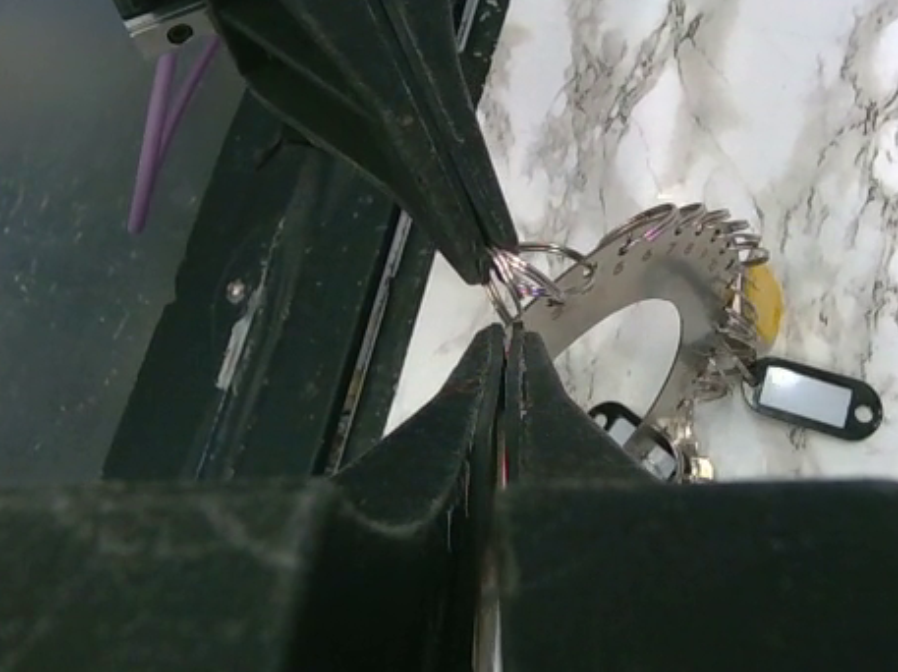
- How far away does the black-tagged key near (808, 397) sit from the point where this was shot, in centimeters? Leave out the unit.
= 27.8
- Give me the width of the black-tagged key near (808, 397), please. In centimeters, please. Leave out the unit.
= 2.1
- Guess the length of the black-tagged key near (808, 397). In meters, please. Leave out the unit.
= 0.044
